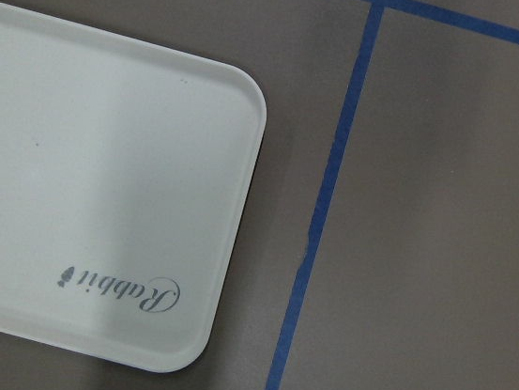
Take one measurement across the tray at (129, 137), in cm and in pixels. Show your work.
Physical size ≈ 22.9 cm
Edges: (57, 346), (139, 40)
Size in the image = √((139 - 57)² + (346 - 40)²) = 317 px
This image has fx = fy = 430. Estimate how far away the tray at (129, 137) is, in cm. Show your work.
Distance = focal length · physical size / size in the image = 430 · 22.9 / 317 = 31.1 cm
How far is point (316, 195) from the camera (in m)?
0.320
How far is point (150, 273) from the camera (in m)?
0.318
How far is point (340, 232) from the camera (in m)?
0.321
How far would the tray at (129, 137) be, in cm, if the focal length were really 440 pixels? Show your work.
Distance = focal length · physical size / size in the image = 440 · 22.9 / 317 = 31.8 cm
